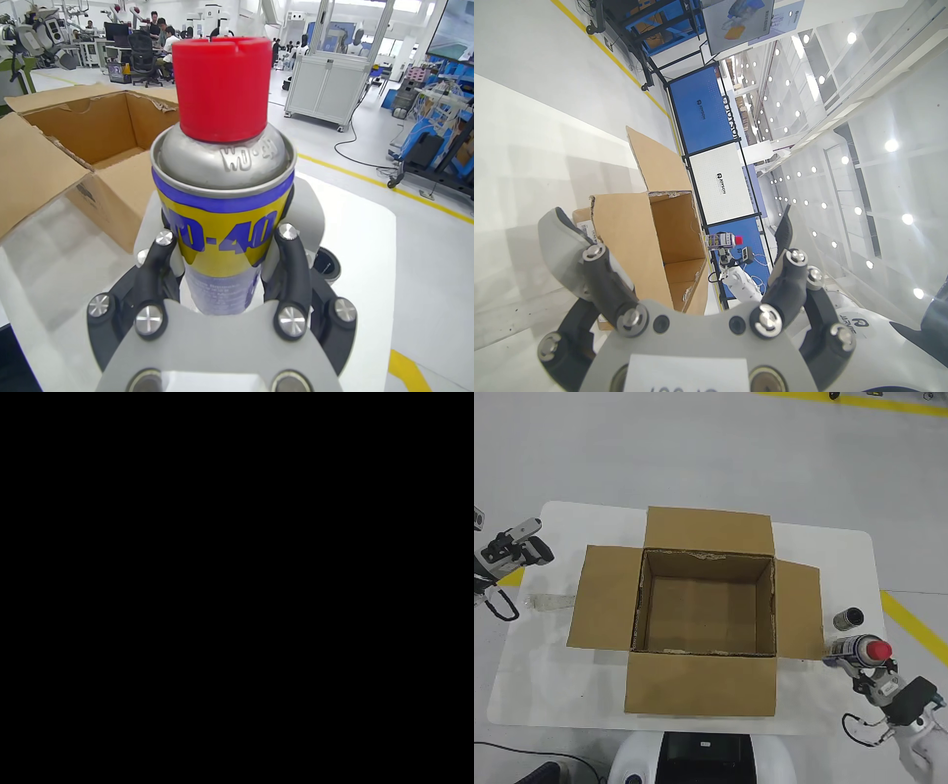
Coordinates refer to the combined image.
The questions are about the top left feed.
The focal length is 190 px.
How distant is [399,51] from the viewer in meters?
4.24

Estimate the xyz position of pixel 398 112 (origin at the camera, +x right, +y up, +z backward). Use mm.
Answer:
(3341, 1710, -3807)

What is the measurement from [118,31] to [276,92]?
3600 millimetres

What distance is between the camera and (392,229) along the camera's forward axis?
397 mm

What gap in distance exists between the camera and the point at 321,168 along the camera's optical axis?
188.0 cm

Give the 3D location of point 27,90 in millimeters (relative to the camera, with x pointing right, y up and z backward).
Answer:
(-1482, 742, -1132)

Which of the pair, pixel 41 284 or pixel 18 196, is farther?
pixel 41 284

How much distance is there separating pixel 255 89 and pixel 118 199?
182mm

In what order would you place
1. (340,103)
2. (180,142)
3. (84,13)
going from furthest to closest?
(84,13) → (340,103) → (180,142)

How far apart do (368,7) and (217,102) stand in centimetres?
489.3

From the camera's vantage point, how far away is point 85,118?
1.293 feet

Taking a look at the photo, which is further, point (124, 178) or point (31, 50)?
point (31, 50)

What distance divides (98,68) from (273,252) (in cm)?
631.6

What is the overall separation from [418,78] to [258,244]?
18.447ft

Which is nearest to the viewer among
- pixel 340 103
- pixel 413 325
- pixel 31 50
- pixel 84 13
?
pixel 31 50

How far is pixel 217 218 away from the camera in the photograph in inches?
2.80

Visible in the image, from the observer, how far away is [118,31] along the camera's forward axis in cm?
350.9

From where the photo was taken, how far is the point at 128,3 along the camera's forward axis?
478.9 cm

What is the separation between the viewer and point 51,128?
13.72 inches

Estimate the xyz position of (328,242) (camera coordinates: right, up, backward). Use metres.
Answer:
(0.169, -0.087, -0.358)

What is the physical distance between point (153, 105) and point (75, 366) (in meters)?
0.46

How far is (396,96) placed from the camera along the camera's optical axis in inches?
154.84

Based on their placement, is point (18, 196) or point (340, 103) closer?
point (18, 196)
